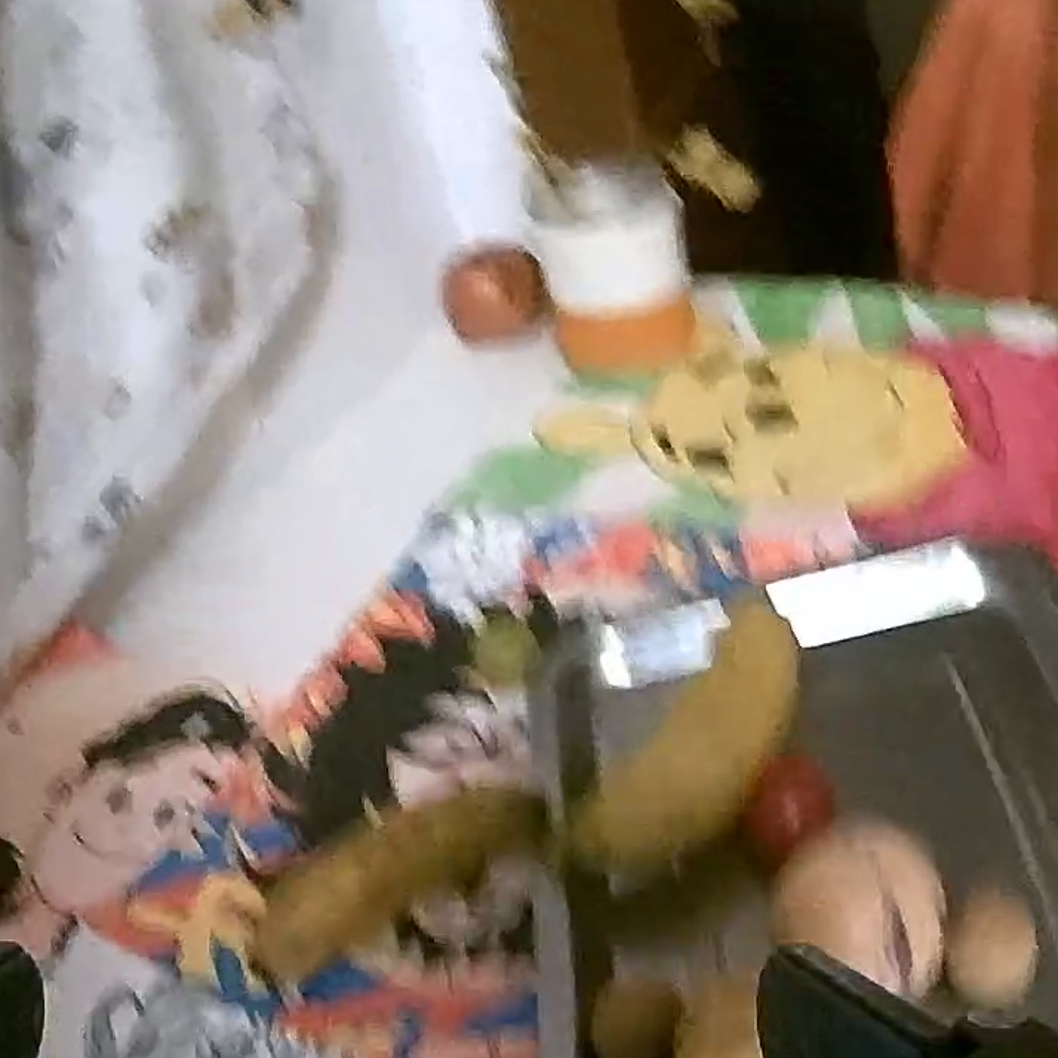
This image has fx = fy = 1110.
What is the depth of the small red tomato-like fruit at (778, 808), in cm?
33.7
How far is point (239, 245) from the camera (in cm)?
51.4
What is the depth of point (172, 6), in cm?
44.5
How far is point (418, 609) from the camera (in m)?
0.482
